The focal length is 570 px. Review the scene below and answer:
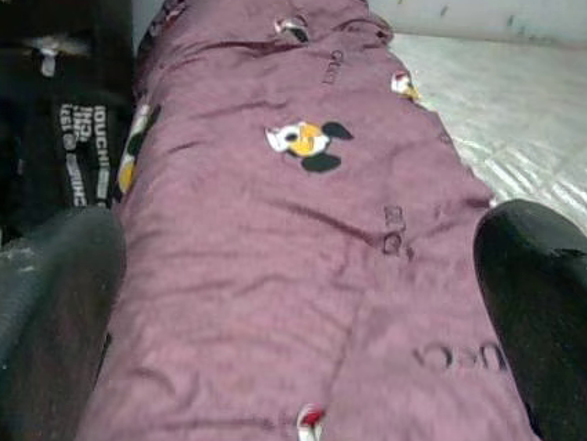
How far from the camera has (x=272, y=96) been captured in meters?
0.916

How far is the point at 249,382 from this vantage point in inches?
17.29

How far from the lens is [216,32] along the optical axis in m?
1.069

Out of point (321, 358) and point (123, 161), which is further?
point (123, 161)

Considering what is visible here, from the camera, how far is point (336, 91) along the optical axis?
0.967 m

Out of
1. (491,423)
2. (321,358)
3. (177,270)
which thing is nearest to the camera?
(491,423)

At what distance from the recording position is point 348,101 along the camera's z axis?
0.937 metres

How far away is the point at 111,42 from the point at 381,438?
3.331ft

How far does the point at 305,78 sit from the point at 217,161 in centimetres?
33.9

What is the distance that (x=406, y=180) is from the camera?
739 millimetres

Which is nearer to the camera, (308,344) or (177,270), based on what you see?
(308,344)

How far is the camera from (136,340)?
0.482 m

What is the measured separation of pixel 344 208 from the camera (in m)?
0.675

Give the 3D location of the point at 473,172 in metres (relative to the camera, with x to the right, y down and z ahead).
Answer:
(0.261, -0.071, 0.826)

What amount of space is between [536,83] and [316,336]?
976 millimetres

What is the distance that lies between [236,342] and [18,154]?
2.788 feet

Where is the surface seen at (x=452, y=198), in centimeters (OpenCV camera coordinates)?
(19.6, -2.8, 70.4)

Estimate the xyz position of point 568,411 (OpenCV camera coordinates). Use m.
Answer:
(0.036, 0.025, 0.077)

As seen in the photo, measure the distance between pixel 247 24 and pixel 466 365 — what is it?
0.871 m

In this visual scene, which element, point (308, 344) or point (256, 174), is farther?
point (256, 174)

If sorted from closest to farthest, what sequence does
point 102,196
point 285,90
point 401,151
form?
point 401,151, point 285,90, point 102,196

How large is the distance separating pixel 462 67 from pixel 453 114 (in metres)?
0.303

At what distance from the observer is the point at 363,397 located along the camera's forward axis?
15.20 inches
